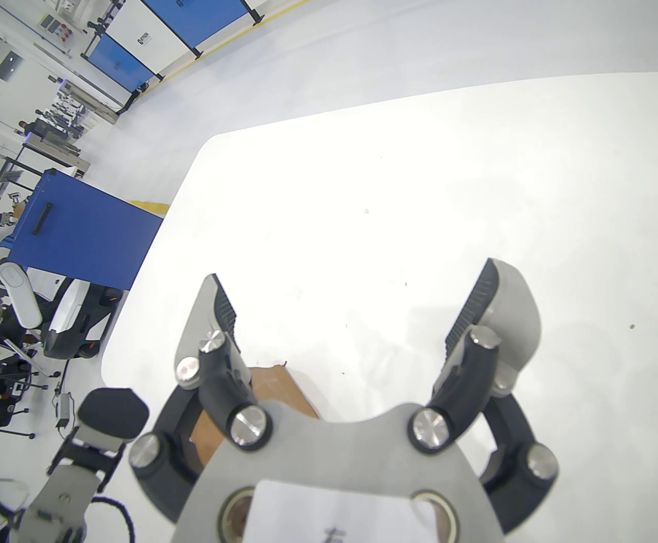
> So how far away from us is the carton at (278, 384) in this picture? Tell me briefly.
Depth: 26.0 cm.
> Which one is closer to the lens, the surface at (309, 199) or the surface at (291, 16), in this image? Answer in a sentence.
The surface at (309, 199) is the nearer one.
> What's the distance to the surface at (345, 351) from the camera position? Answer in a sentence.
I'd estimate 25.6 cm.
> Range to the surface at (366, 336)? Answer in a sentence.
It's 25.1 cm away.
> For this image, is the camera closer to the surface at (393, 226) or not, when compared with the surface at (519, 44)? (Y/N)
Y
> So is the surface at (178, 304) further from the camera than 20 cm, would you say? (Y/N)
Y
